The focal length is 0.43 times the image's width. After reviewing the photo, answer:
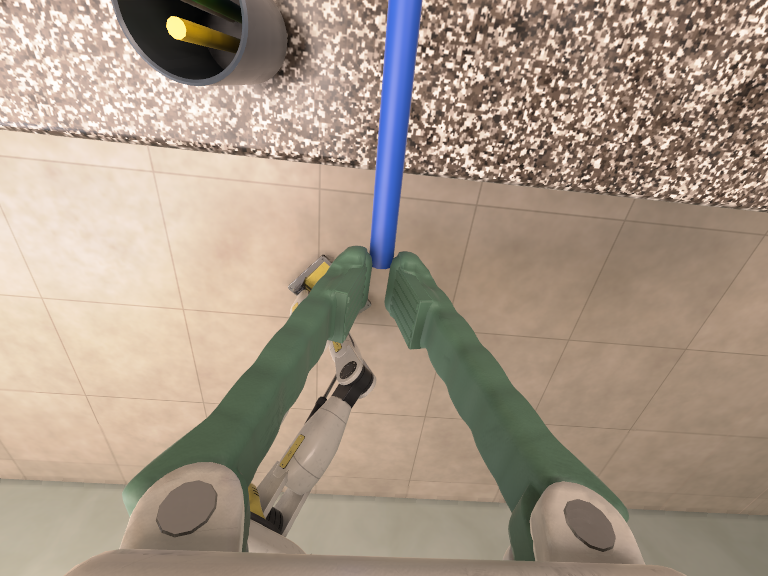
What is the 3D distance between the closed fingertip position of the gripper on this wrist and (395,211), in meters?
0.037

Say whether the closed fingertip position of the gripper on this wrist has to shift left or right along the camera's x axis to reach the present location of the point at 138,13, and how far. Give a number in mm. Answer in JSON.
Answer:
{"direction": "left", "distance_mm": 176}

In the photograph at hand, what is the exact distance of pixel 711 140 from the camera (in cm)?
40.2

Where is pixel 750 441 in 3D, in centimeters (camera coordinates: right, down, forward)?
(218.7, 91.6, 206.9)

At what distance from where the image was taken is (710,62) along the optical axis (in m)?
0.364

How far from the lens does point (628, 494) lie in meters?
2.334

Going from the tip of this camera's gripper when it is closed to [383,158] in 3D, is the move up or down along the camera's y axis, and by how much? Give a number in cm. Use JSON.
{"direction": "up", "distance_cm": 4.8}

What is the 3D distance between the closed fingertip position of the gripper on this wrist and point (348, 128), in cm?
27.9

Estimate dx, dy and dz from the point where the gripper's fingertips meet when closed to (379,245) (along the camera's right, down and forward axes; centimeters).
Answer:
(0.1, -1.4, -1.6)

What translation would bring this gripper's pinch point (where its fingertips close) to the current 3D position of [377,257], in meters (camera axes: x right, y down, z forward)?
(0.000, -0.009, -0.013)

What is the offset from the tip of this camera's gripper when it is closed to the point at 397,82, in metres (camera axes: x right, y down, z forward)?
(0.008, -0.071, -0.047)

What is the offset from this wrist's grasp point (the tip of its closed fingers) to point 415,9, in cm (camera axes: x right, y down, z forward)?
(1.4, -9.1, -5.7)

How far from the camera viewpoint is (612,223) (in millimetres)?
1376

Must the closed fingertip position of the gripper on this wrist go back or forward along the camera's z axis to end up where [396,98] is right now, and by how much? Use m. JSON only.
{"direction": "back", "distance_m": 0.045}

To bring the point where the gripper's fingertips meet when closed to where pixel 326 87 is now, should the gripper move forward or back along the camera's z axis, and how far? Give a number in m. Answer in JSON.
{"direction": "forward", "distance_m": 0.195}

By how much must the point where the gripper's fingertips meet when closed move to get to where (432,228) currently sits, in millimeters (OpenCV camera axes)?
(196, -231, 1201)

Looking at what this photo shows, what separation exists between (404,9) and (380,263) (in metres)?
0.096

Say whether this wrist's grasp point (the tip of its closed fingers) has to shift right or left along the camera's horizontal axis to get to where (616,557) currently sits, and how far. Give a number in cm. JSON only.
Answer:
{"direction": "right", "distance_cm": 4.6}
